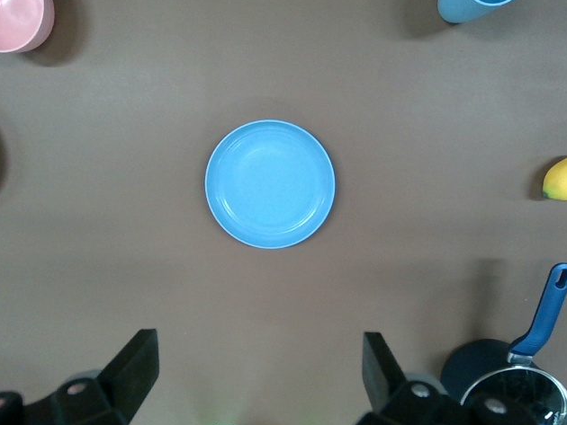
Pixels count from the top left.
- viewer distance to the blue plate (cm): 55.0
